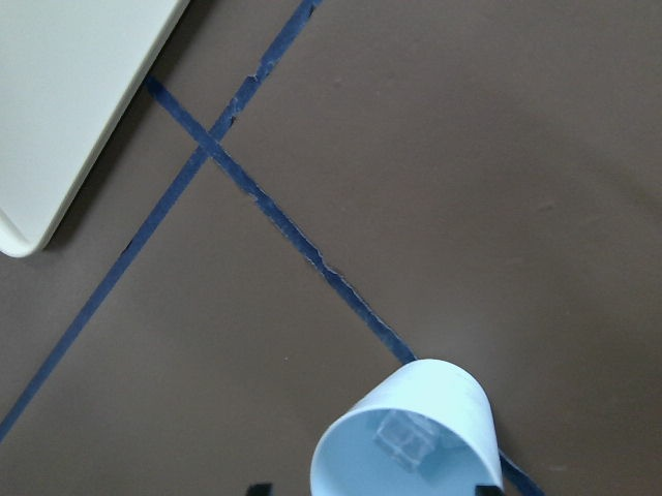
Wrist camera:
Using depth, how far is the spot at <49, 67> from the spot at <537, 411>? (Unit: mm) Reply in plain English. Straight-line distance, the spot at <49, 67> to the spot at <537, 411>: 374 mm.
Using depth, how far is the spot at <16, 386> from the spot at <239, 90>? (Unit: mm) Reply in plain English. Straight-line distance, the spot at <16, 386> to the spot at <239, 90>: 304 mm.
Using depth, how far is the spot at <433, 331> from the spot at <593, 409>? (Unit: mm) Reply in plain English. Straight-line distance, the spot at <433, 331> to the spot at <593, 409>: 84 mm.
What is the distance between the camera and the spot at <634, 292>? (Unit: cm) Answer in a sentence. From the lens, the spot at <634, 292> is about 22.0 cm away.
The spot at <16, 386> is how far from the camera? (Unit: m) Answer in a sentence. The spot at <16, 386> sits 0.383 m from the camera.
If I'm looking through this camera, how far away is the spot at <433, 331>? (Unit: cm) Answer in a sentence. Measured from the camera, the spot at <433, 331> is 25.6 cm away.
